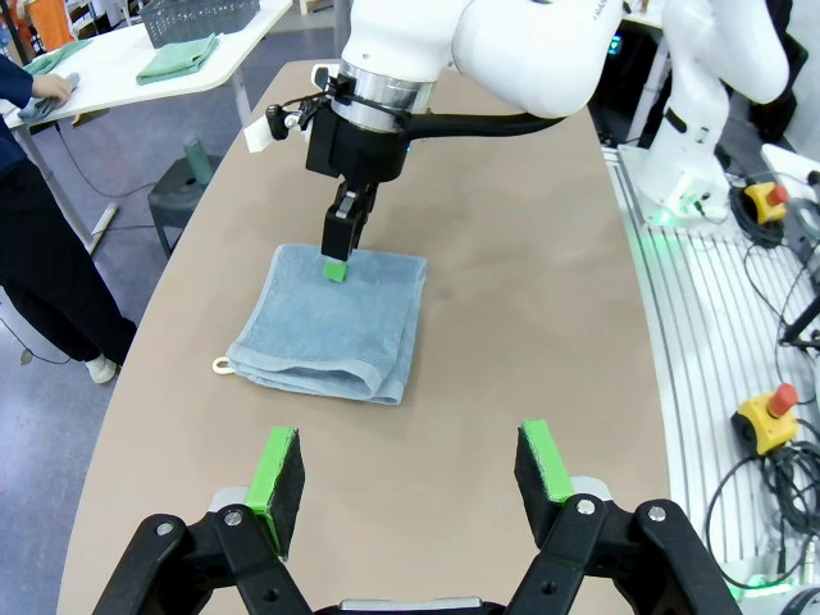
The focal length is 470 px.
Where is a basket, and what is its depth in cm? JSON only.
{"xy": [172, 19], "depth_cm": 93.7}
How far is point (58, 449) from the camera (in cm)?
127.7
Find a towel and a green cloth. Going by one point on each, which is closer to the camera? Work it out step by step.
Towel: pixel (320, 336), depth ≈ 48.9 cm
Green cloth: pixel (177, 58), depth ≈ 88.7 cm
Compare the depths: 48.9 < 88.7
Answer: towel
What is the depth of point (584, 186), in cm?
62.4
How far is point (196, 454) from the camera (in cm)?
41.7
